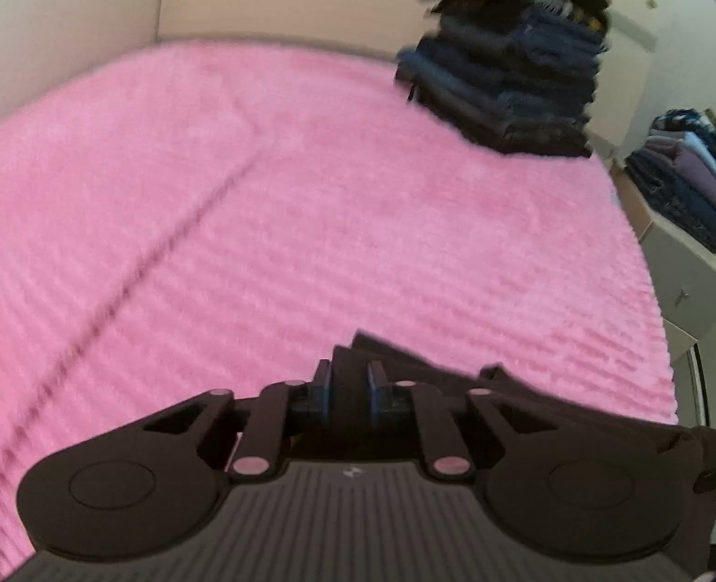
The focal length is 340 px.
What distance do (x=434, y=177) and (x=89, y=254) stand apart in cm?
31.5

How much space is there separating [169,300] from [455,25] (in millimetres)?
495

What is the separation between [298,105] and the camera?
1.319 ft

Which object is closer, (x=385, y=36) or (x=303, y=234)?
(x=303, y=234)

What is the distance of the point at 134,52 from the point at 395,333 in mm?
1167

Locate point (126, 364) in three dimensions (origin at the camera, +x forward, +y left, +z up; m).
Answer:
(0.156, 0.127, -0.041)

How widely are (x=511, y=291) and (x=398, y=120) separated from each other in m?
0.289

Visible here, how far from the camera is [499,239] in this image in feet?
0.909

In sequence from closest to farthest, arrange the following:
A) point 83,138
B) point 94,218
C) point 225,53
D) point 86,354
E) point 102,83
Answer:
point 86,354 → point 94,218 → point 83,138 → point 102,83 → point 225,53

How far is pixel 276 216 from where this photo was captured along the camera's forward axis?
250 millimetres

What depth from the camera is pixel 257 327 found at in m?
0.187

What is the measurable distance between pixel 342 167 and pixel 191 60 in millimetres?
591

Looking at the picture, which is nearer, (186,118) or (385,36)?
(186,118)

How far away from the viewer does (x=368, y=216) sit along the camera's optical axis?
265 millimetres

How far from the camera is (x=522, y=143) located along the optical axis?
0.416 m

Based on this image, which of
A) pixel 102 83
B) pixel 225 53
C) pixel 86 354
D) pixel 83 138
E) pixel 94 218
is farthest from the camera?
pixel 225 53

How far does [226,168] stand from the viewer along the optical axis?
0.932ft

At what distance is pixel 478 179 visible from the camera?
13.46 inches

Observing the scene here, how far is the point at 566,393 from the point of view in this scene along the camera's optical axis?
18.6cm

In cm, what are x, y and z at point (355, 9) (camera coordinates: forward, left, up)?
(65.4, 0.3, 71.1)

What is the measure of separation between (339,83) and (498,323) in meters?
0.470

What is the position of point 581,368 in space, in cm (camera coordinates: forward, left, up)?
(20.1, -15.7, -5.5)

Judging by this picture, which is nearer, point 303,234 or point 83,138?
point 303,234
